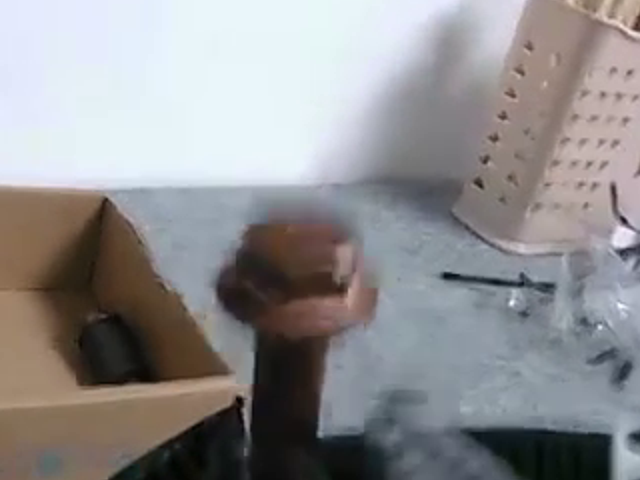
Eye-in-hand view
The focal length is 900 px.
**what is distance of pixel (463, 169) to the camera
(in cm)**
70.3

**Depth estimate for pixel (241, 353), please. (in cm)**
40.1

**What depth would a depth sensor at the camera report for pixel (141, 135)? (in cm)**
52.4

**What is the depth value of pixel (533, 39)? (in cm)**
58.0

